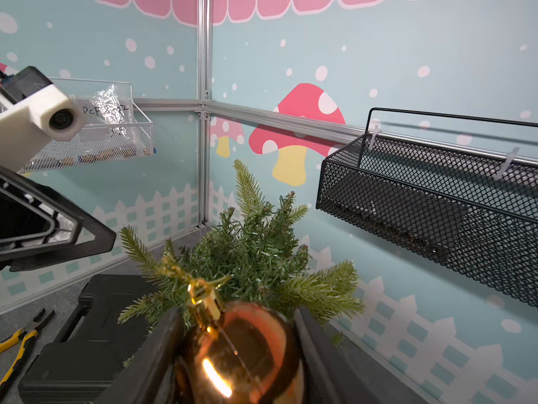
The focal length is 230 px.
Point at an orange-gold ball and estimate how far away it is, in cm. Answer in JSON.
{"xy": [239, 359], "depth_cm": 6.8}
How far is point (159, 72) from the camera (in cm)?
65.0
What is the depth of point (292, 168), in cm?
59.8
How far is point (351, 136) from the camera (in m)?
0.439
